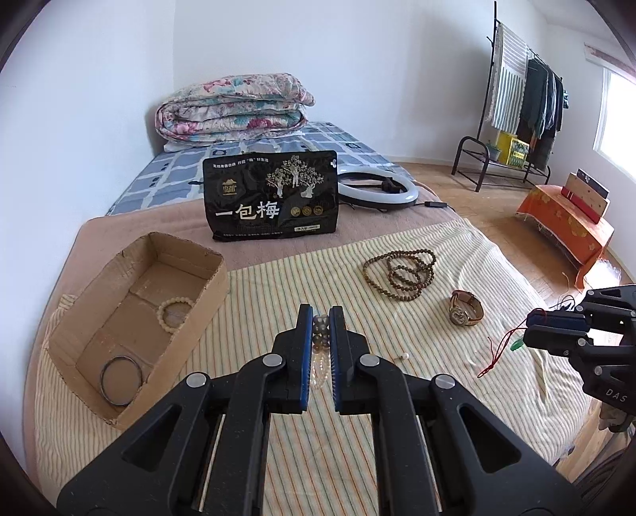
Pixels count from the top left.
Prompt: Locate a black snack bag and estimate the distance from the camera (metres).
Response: (270, 195), 0.414 meters

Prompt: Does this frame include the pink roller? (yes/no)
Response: No

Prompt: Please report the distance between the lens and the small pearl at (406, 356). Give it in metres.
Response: The range from the camera to the small pearl at (406, 356) is 0.265 meters.

